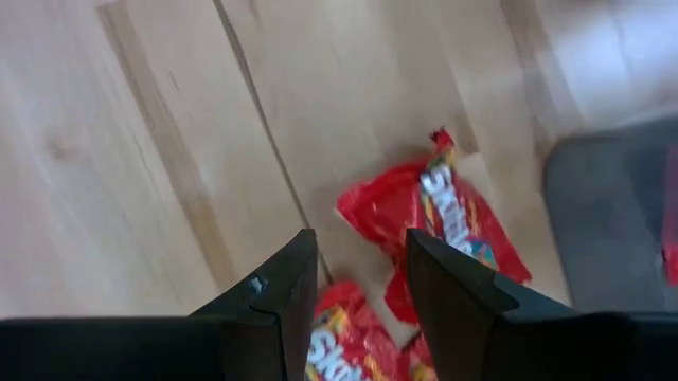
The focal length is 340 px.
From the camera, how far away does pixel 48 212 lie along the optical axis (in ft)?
0.441

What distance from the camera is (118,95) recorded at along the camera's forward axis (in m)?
0.137

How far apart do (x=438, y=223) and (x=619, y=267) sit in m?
0.107

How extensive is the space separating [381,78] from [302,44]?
0.122 ft

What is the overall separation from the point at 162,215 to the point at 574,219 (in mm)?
187

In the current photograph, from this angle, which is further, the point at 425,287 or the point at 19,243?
the point at 19,243

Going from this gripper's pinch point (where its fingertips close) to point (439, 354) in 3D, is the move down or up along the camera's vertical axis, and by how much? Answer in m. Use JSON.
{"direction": "down", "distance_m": 0.022}

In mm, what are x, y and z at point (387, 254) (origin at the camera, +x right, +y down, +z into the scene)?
(22, 29, 153)

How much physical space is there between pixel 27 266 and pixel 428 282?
0.501ft

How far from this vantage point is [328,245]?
0.151 metres

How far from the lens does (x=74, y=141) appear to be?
0.135 metres

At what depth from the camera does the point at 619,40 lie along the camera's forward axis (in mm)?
168

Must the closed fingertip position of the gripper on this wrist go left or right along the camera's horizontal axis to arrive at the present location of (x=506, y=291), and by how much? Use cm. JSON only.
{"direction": "right", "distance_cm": 2.3}

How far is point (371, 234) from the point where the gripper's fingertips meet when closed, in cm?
2.8

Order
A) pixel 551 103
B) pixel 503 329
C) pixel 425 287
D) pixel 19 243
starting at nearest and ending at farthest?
pixel 503 329 → pixel 425 287 → pixel 19 243 → pixel 551 103

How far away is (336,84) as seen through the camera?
0.149 meters

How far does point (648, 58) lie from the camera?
0.560 feet

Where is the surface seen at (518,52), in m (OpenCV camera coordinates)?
(0.085, -0.064, 0.161)

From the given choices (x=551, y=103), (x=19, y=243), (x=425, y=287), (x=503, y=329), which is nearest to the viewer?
(x=503, y=329)

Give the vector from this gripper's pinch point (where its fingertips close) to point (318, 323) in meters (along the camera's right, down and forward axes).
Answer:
(-0.018, 0.038, 0.034)

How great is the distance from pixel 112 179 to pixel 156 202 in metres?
0.019

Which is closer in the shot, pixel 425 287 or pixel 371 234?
pixel 425 287

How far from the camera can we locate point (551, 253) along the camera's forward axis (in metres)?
0.166

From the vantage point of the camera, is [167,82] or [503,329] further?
[167,82]

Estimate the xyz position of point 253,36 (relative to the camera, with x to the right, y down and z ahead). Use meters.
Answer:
(-0.035, -0.064, 0.143)

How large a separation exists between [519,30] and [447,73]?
0.138 feet

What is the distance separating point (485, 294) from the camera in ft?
0.216
